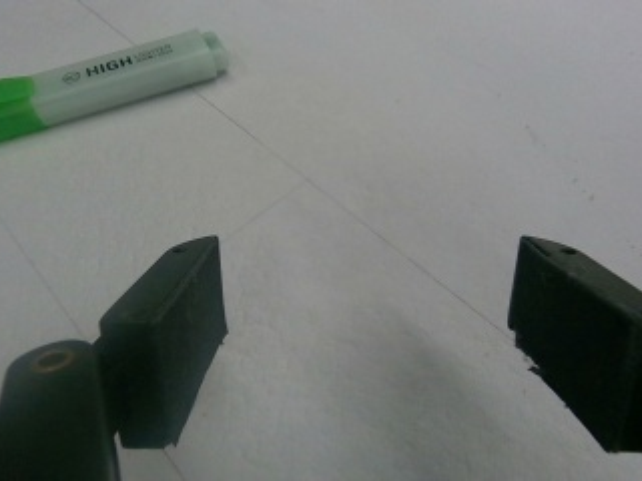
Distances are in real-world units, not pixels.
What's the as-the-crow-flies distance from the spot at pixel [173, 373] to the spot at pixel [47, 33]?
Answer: About 23.1 cm.
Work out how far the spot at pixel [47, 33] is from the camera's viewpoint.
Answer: About 22.4 cm.
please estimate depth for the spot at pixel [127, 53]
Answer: About 19.0 cm.
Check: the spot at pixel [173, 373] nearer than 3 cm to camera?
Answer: Nope.
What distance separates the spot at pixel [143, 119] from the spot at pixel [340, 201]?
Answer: About 9.5 cm.
